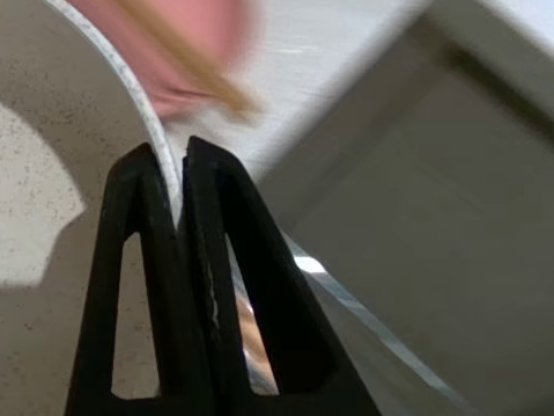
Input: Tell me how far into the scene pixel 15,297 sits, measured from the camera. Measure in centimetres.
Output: I'd estimate 16.3 cm.
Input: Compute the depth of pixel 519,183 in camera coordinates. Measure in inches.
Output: Estimated at 27.7 in.
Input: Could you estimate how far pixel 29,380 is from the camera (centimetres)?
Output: Roughly 15.8 cm from the viewpoint.
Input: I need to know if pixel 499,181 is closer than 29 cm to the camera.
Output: No
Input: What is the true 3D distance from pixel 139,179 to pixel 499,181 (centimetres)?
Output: Looks like 62.7 cm.
